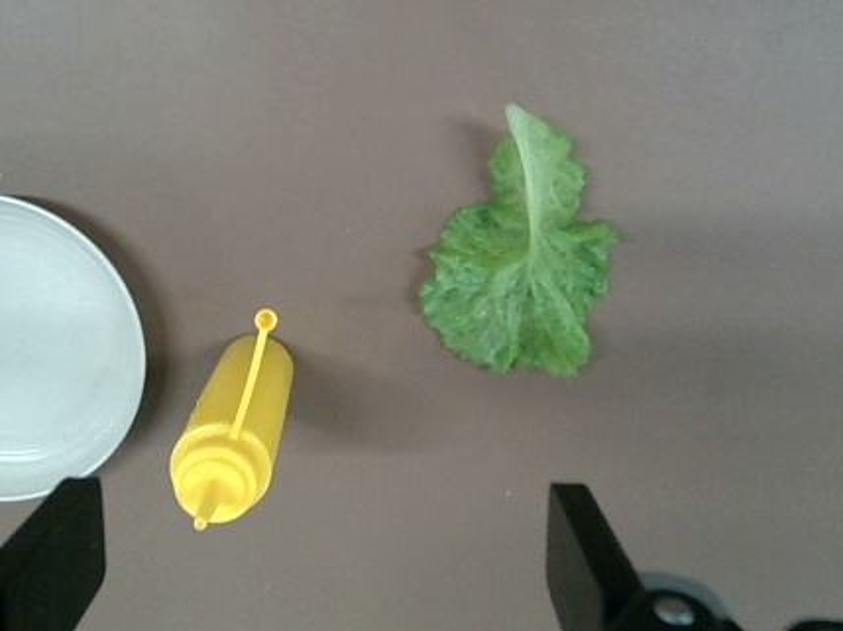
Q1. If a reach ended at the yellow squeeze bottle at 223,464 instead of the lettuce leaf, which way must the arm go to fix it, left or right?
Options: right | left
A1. right

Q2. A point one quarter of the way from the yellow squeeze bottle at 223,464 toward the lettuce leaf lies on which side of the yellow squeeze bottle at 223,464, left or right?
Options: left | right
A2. right

